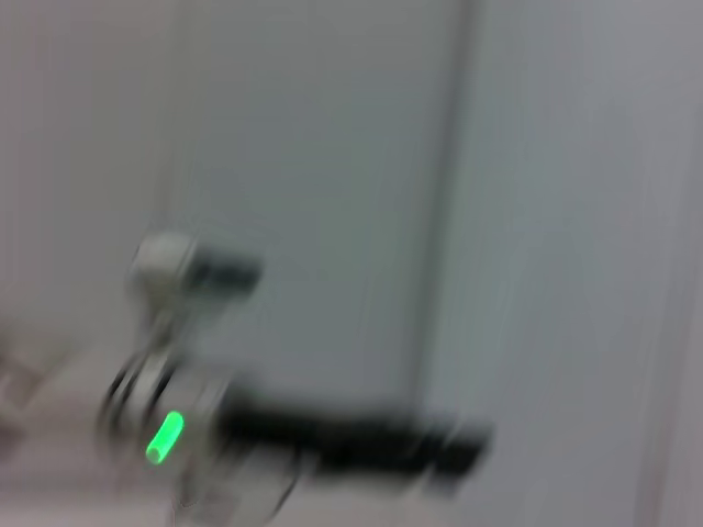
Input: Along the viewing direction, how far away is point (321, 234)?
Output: 80.3 centimeters.
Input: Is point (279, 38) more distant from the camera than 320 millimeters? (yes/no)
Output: Yes.
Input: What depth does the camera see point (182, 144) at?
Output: 73.6 centimeters.
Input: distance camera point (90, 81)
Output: 69.6 centimeters.
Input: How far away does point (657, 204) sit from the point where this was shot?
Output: 70.5 centimeters.
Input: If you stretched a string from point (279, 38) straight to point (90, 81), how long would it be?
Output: 20.9 centimeters.
